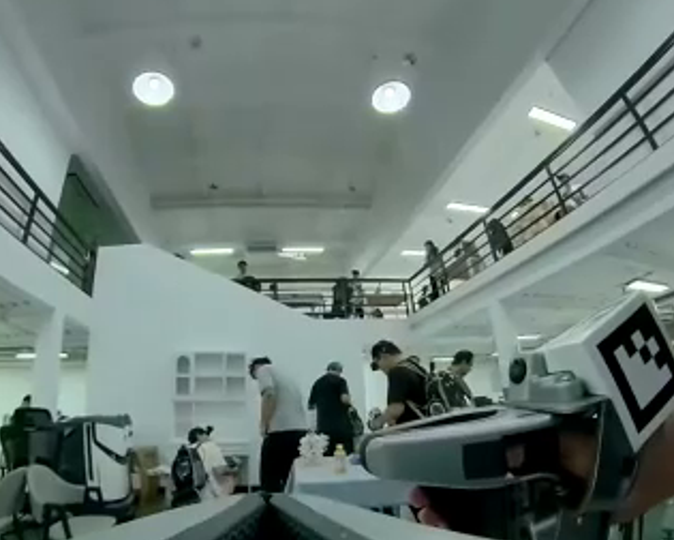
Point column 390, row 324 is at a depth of 708 centimetres.
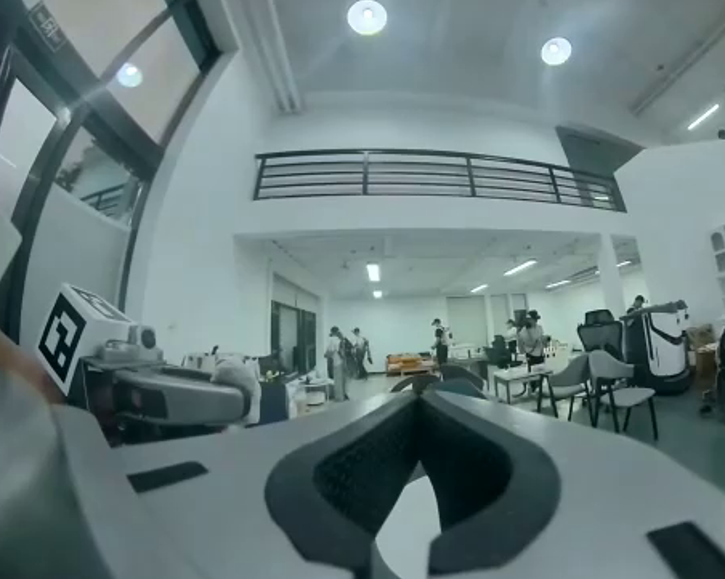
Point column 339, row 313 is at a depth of 688 centimetres.
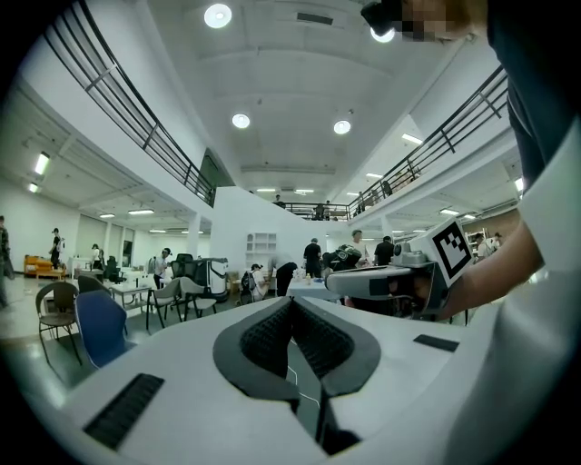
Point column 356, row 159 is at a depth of 604 centimetres.
